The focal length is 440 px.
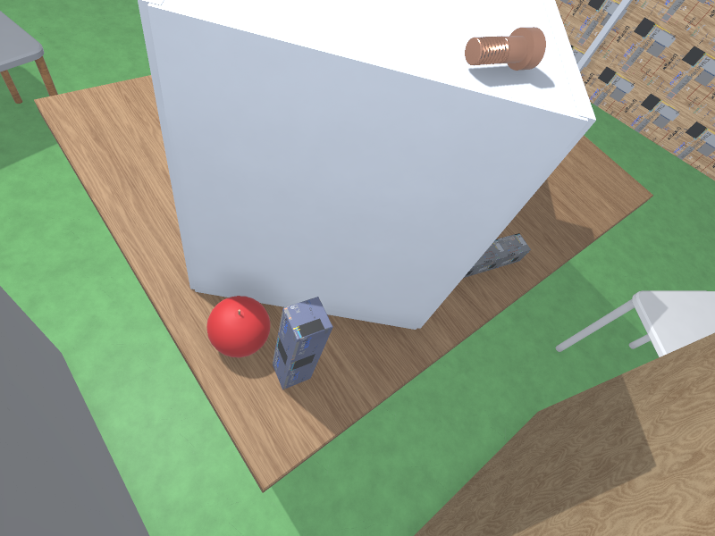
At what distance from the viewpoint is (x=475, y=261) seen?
0.525 meters

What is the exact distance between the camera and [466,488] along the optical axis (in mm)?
1403

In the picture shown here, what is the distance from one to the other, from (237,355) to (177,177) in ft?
0.791

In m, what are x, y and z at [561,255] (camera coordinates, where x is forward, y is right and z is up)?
(0.842, 0.392, 0.023)

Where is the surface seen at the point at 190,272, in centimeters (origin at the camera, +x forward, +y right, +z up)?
(59.8, -22.7, -0.7)

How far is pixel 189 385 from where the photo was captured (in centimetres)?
143.0

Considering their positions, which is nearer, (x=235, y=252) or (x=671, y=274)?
(x=235, y=252)

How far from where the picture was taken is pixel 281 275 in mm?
579

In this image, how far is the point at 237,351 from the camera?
1.818ft

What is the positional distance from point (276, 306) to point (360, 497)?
98.5cm

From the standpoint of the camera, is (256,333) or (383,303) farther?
(383,303)

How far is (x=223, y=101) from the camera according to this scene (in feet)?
1.174

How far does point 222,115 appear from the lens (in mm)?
370

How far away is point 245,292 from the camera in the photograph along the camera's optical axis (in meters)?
0.625

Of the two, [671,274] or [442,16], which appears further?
[671,274]

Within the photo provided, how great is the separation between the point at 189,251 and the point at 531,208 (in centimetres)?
66.9

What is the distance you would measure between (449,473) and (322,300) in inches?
44.04

